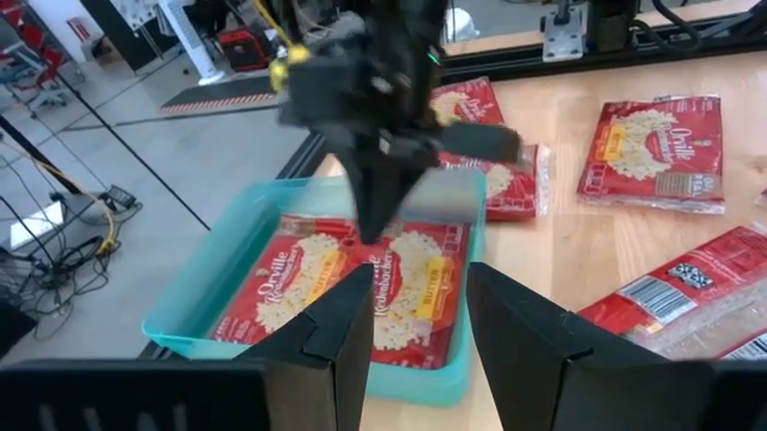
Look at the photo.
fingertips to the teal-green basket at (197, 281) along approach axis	0.214 meters
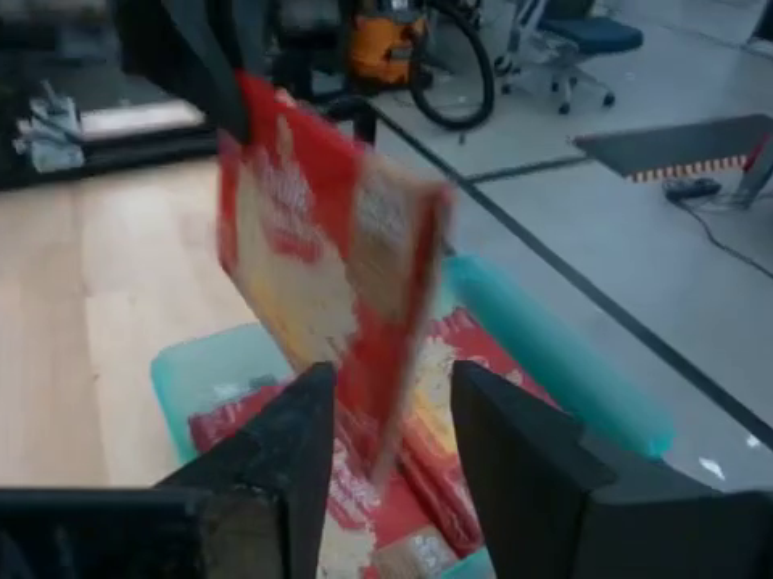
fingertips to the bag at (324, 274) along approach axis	0.068 meters
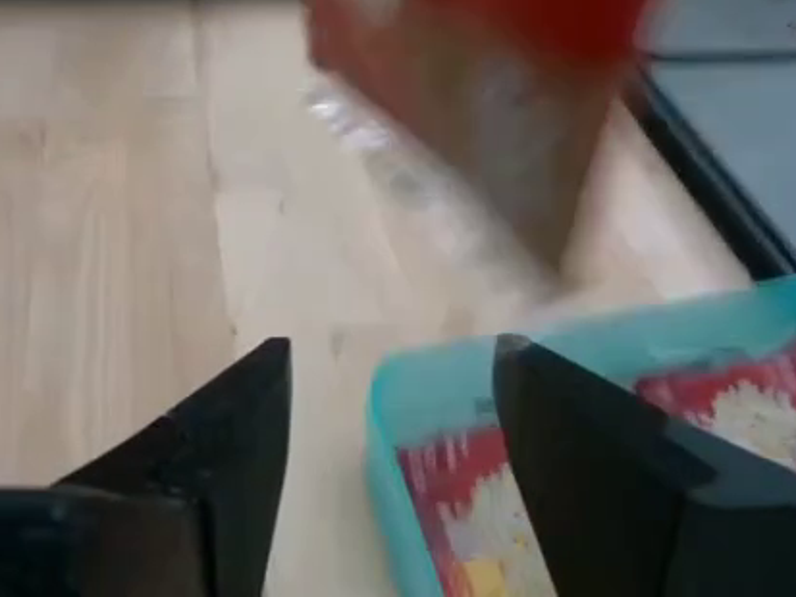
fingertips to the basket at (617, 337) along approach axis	0.144 meters
